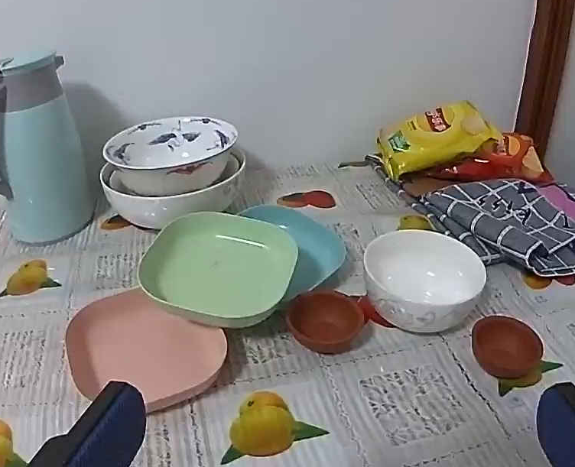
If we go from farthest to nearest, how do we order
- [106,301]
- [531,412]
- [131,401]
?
1. [106,301]
2. [531,412]
3. [131,401]

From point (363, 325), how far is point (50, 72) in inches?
18.57

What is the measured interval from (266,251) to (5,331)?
297 millimetres

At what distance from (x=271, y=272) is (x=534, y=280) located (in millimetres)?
316

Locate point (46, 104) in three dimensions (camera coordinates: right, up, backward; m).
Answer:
(-0.298, 0.158, -0.506)

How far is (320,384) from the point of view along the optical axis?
391 mm

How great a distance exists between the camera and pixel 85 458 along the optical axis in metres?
0.080

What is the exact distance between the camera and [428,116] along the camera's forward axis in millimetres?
699

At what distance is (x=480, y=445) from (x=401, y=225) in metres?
0.326

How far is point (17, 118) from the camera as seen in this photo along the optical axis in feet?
1.602

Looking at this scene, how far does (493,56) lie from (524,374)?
62.6cm

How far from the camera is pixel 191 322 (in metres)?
0.432

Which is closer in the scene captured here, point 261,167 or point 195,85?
point 195,85

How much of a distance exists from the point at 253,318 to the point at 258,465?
12.3cm

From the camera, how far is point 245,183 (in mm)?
710

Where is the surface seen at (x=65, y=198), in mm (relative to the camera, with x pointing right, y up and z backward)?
(-292, 48, -568)

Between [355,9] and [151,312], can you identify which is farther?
[355,9]

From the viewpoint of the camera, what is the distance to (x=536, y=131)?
830mm

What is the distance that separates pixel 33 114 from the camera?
1.629 ft

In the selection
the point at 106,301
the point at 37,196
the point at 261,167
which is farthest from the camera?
the point at 261,167

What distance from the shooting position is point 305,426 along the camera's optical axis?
355 mm

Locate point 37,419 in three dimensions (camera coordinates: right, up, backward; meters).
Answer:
(-0.221, -0.156, -0.343)

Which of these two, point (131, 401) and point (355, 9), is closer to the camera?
point (131, 401)
